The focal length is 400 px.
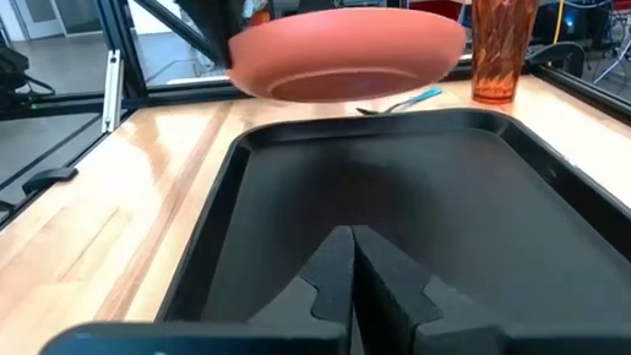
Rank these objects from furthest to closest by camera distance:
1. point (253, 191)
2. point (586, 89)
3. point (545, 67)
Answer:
point (545, 67), point (586, 89), point (253, 191)

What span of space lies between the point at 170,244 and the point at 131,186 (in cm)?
14.2

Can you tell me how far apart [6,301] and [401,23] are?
14.71 inches

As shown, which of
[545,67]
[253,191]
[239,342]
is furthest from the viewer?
[545,67]

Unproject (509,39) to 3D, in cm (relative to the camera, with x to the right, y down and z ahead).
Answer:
(26.6, -19.0, 54.1)

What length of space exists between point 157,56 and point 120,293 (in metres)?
3.774

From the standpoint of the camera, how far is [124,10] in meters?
0.664

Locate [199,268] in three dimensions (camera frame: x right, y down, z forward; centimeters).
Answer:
(-8.9, 7.0, 30.0)

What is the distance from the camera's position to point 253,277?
30.6 cm

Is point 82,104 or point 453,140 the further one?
point 82,104

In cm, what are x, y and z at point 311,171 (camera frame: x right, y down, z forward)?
(-0.4, -0.6, 44.9)

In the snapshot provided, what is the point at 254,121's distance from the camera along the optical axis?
0.616 metres

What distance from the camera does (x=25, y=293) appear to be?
314 millimetres

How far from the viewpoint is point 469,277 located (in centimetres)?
28.6

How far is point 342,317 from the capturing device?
60mm

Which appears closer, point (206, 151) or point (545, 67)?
point (206, 151)

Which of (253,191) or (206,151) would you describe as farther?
(206,151)

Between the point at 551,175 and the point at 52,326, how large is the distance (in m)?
0.446

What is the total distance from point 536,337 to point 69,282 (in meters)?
0.370

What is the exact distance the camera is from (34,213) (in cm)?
42.4

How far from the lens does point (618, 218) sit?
0.991 feet

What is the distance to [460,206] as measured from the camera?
1.195 ft

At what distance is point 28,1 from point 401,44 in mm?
5578
